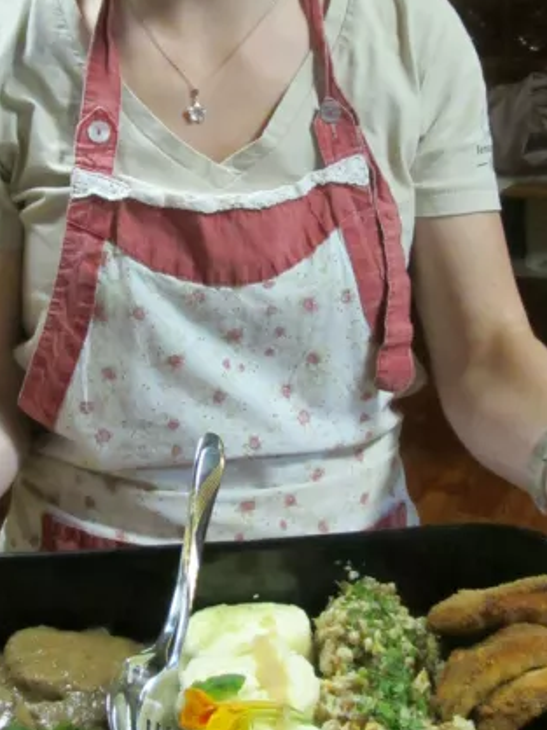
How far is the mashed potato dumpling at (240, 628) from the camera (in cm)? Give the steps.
Edge pixels: (185, 635), (311, 631)
Actual size ~ 7.6 cm
Size in the image = sqrt((311 - 185)**2 + (635 - 631)**2) = 126 px
Focal length ~ 1280 px
Depth = focal length * actual size / size in the image = 1280 * 7.6 / 126 = 77.2 cm
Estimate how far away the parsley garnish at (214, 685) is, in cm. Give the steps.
Edge pixels: (191, 687), (244, 676)
Actual size ~ 3.1 cm
Size in the image = sqrt((244 - 191)**2 + (687 - 676)**2) = 54 px
Depth = focal length * actual size / size in the image = 1280 * 3.1 / 54 = 73.5 cm
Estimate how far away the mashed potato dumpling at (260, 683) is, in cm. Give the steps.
Edge pixels: (181, 672), (319, 691)
Actual size ~ 8.1 cm
Size in the image = sqrt((319 - 181)**2 + (691 - 672)**2) = 139 px
Depth = focal length * actual size / size in the image = 1280 * 8.1 / 139 = 74.6 cm
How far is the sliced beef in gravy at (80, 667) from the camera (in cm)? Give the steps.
Edge pixels: (5, 644), (139, 651)
Actual size ~ 7.9 cm
Size in the image = sqrt((139 - 5)**2 + (651 - 644)**2) = 134 px
Depth = focal length * actual size / size in the image = 1280 * 7.9 / 134 = 75.5 cm
